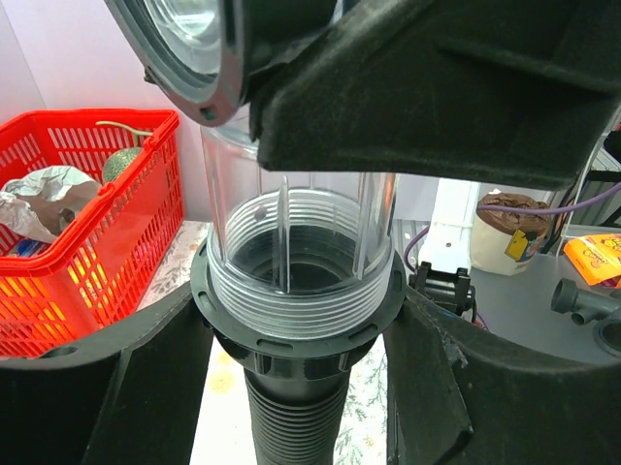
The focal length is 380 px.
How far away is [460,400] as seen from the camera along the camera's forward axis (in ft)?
0.24

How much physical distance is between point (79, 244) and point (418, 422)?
455 mm

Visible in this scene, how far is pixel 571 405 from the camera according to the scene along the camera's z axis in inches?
1.88

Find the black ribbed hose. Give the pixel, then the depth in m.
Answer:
(291, 426), 0.136 m

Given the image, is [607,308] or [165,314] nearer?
[165,314]

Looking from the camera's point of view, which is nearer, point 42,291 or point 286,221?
point 286,221

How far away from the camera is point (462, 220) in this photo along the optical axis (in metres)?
0.47

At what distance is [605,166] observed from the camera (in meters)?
0.93

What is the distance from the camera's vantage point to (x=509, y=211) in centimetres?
64.4

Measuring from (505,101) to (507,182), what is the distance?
0.02 metres

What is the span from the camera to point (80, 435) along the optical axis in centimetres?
6.1

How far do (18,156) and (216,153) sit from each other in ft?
2.72

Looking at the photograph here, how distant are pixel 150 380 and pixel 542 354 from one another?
0.269 feet

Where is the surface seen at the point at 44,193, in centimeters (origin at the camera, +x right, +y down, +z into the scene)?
(-45.1, -7.5, 65.6)

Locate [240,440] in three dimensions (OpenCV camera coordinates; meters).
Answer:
(-0.080, 0.260, 0.480)

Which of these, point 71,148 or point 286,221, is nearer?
point 286,221

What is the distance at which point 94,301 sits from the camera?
1.681ft

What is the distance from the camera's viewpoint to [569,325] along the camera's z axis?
607 millimetres
